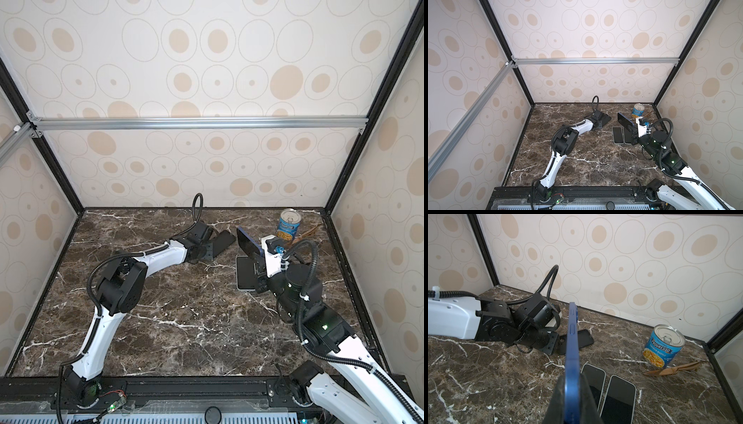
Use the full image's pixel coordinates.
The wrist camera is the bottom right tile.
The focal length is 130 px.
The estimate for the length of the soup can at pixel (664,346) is 129 millimeters.
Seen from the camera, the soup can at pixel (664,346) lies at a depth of 372 millimeters.
